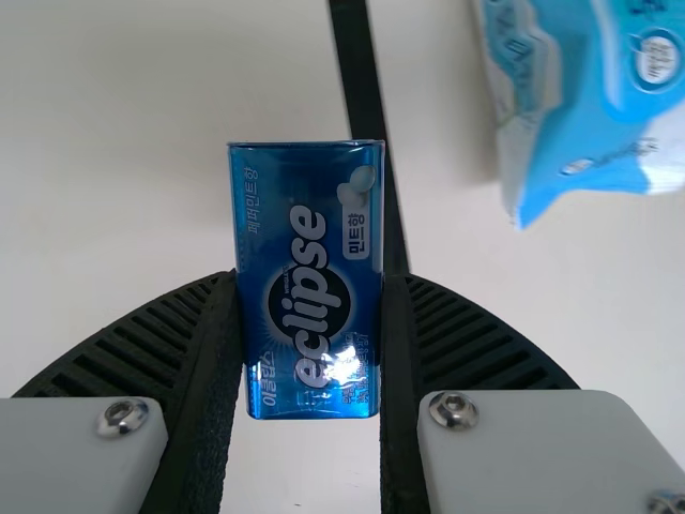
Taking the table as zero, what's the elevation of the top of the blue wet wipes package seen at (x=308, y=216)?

about 0.110 m

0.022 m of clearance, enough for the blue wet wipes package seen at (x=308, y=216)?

no

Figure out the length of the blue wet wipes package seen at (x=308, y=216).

about 0.072 m

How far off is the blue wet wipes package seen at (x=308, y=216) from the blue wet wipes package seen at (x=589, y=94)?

about 0.111 m

